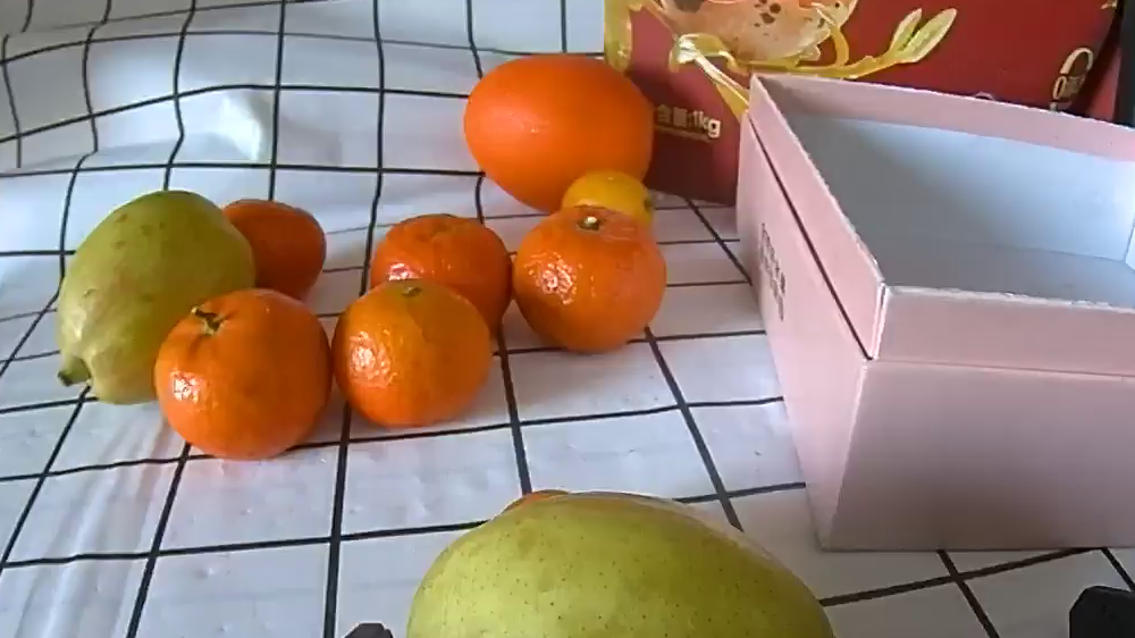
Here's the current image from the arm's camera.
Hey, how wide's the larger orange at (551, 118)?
Approximately 73 mm.

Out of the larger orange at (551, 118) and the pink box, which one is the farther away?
The larger orange.

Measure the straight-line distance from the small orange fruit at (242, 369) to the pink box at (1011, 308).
Approximately 177 mm.

